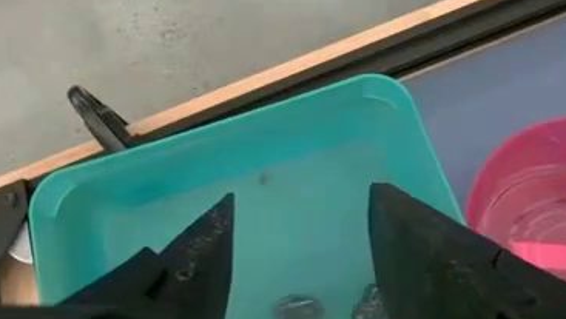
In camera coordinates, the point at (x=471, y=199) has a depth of 25 centimeters.
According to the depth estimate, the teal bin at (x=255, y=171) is 30 centimeters from the camera.
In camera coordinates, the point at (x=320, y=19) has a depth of 122 centimeters.
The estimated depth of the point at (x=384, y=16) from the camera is 120 centimeters.
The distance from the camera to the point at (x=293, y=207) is 29 centimeters.
